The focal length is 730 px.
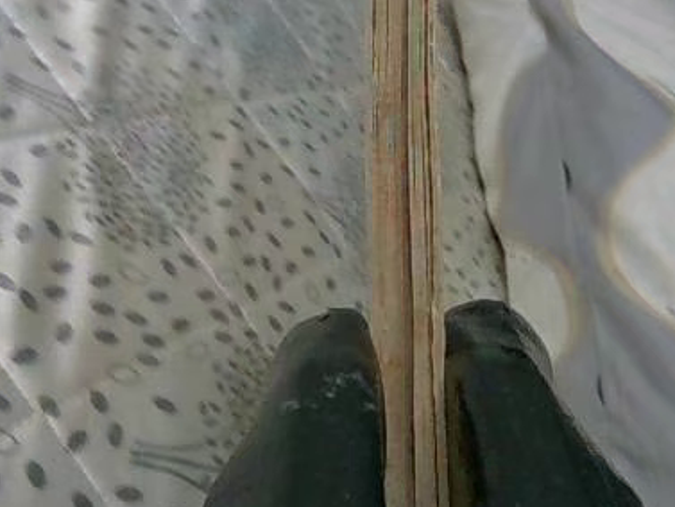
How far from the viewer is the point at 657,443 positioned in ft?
1.160

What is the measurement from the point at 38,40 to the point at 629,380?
0.333 meters

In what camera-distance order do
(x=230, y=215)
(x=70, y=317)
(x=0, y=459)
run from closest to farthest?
(x=0, y=459)
(x=70, y=317)
(x=230, y=215)

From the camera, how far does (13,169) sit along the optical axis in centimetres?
27.9

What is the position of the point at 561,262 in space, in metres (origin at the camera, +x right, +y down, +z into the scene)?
(0.140, 0.006, 0.456)

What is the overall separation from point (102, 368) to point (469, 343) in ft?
0.650

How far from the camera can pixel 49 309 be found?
0.835ft

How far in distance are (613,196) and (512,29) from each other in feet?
0.652

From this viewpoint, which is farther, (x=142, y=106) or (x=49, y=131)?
(x=142, y=106)

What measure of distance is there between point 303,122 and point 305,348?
1.178 ft

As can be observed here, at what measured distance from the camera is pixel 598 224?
0.439m

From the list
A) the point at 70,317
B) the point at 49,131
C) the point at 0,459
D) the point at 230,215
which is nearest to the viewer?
the point at 0,459

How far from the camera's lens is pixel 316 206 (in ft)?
1.291

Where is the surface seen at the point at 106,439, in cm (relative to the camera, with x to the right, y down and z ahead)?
(-7.7, 6.2, 24.1)

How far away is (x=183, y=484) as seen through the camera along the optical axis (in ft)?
0.818

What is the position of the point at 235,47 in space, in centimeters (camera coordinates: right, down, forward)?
(-5.9, -11.7, 42.7)

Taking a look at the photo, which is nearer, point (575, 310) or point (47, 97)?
point (47, 97)

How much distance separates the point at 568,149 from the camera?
48.7 cm

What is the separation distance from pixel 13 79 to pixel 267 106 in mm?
147

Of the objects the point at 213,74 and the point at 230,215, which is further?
the point at 213,74

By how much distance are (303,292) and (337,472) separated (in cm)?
28.7

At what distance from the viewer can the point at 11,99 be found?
298 mm

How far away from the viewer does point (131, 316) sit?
0.903 ft
